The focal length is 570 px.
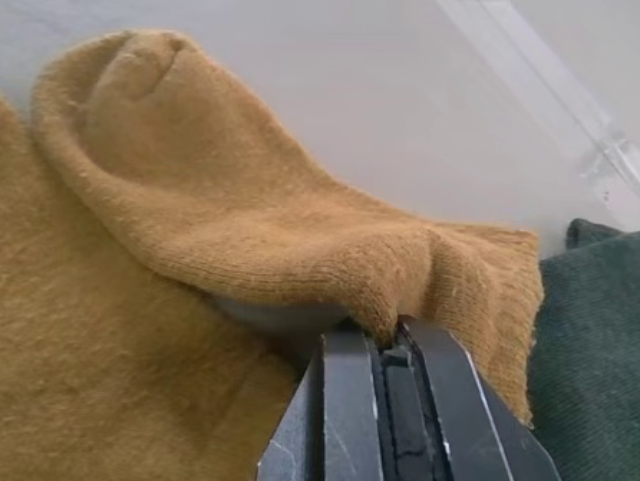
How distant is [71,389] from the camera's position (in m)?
0.113

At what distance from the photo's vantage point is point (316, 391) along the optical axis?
7.2 cm

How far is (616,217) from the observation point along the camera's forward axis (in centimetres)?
25.5

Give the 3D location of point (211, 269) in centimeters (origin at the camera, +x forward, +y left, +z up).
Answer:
(11.5, 2.2, -0.6)

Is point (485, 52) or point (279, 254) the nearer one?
point (279, 254)

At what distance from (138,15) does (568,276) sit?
0.578 feet

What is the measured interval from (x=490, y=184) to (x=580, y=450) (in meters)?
0.119

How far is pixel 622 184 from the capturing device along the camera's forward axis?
273mm

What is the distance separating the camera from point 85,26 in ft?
0.649

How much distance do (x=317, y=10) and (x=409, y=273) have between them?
0.625 feet

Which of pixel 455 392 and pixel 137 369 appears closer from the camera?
pixel 455 392

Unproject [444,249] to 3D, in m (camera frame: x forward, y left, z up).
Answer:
(0.112, -0.024, -0.002)

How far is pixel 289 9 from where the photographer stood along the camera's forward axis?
250 mm

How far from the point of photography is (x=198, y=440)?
112 mm

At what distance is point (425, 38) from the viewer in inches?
11.08

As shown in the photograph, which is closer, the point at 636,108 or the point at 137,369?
the point at 137,369

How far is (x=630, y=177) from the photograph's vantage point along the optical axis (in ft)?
0.918

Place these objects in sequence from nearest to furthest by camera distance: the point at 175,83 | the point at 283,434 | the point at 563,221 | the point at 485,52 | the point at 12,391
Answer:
the point at 283,434 → the point at 12,391 → the point at 175,83 → the point at 563,221 → the point at 485,52

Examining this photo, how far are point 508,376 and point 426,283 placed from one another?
0.093 feet

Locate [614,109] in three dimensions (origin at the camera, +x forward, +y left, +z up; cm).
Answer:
(31.5, -16.3, 7.2)

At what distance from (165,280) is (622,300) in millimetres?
148

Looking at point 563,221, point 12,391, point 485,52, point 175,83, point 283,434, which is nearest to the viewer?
point 283,434

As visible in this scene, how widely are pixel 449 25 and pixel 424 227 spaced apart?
21.8 centimetres
